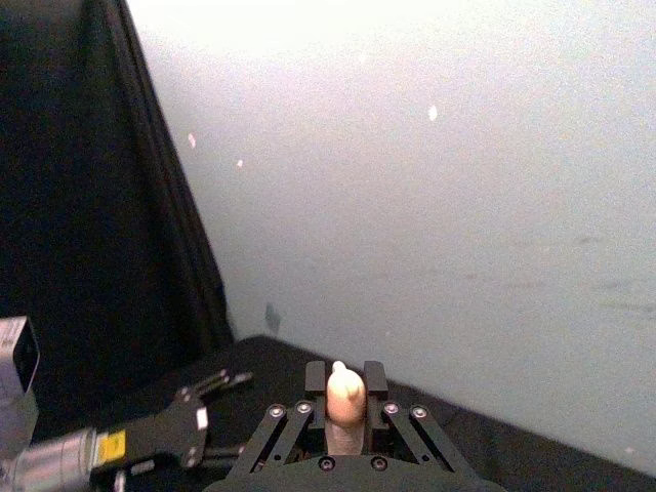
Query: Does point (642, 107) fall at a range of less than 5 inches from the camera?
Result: no
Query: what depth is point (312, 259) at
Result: 26.5 inches
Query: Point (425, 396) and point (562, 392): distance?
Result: 7.1 inches
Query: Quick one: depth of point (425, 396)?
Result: 21.4 inches
